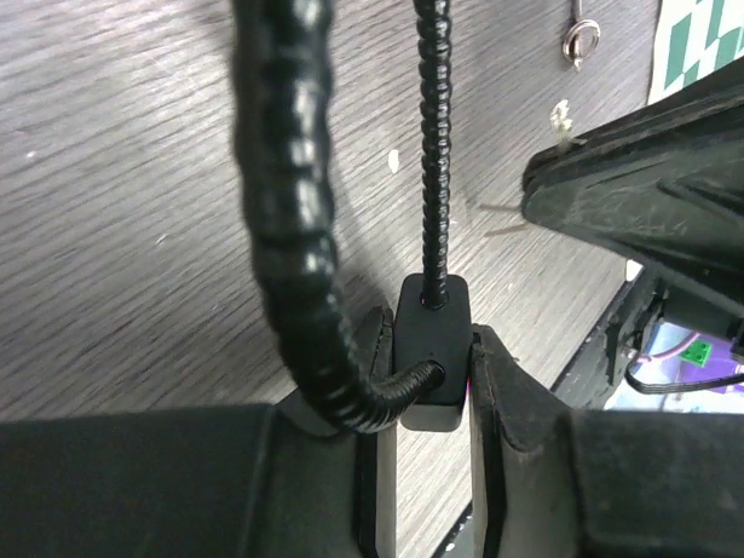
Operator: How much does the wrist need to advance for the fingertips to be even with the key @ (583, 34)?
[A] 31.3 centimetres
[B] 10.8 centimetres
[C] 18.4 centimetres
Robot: B
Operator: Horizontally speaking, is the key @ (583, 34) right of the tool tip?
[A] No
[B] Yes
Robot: B
